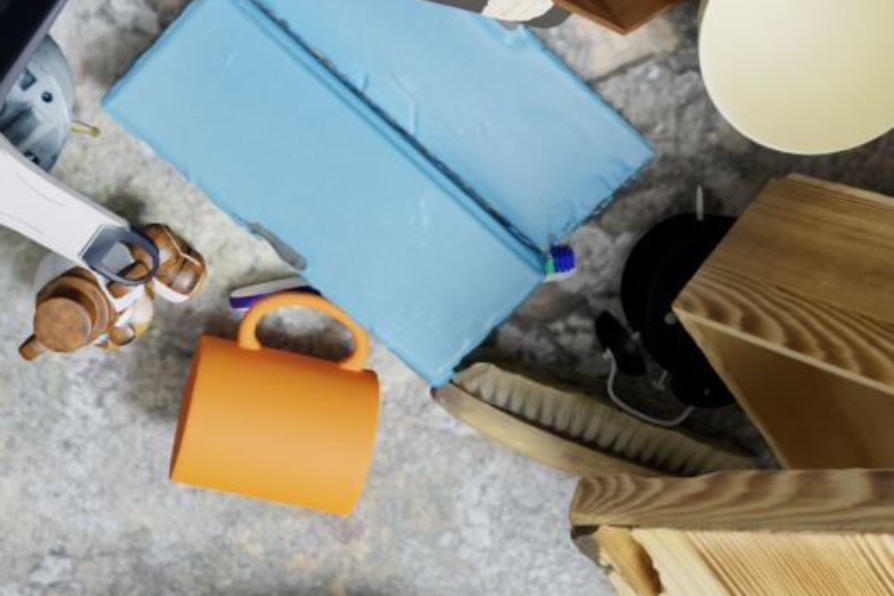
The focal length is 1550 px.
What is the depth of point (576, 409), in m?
0.823
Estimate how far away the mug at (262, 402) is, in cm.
81.8
